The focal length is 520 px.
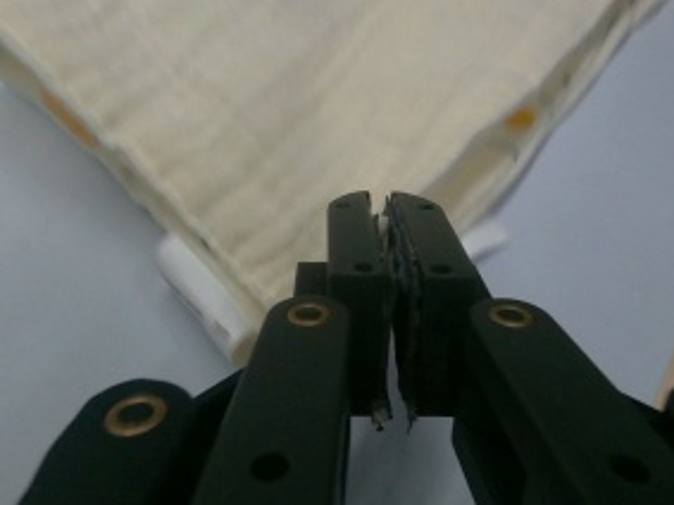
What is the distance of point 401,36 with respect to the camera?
16.8cm

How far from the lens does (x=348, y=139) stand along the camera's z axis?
147 millimetres

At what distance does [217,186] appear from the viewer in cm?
12.3

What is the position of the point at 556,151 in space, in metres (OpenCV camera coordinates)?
(0.064, -0.030, 0.150)

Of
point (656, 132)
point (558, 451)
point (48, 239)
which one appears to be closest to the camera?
point (558, 451)

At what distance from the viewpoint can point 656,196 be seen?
0.14 m

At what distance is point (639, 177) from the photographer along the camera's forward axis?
0.15 meters

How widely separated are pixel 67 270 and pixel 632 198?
151mm

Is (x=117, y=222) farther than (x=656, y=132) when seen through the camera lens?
No

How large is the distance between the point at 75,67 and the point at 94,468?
122 mm

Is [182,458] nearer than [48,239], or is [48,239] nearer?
[182,458]

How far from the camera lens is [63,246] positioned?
13.0 centimetres

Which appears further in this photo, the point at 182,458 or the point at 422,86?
the point at 422,86

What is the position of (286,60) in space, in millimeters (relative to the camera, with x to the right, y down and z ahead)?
(-15, -58, 157)

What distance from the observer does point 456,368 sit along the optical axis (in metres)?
0.08

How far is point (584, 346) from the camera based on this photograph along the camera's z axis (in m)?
0.12

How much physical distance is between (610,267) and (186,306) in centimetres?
10.7

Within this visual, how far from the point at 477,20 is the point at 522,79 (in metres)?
0.03

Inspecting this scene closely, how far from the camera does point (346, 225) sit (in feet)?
0.32

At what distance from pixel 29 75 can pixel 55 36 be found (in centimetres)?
1.4

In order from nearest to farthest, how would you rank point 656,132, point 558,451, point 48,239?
point 558,451, point 48,239, point 656,132

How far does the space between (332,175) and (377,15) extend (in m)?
0.07

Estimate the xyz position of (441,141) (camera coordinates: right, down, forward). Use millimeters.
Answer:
(30, -31, 146)
